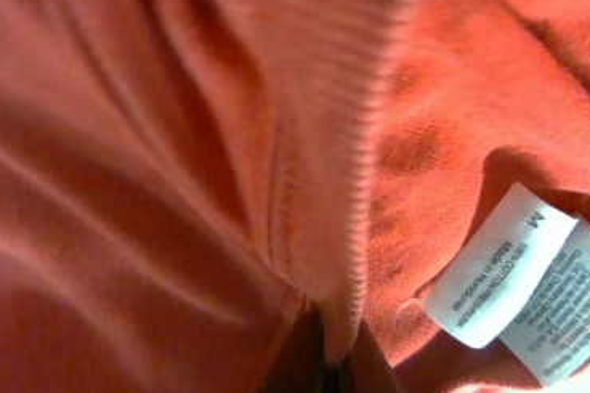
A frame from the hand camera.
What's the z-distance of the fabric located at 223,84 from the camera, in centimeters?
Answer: 8.2 cm
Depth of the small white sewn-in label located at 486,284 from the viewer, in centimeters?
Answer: 10.5 cm
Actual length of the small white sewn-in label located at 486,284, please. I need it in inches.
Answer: 1.3 in
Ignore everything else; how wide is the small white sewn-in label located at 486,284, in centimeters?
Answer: 1.6 cm
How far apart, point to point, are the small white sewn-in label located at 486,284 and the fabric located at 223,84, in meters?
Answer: 0.066 m
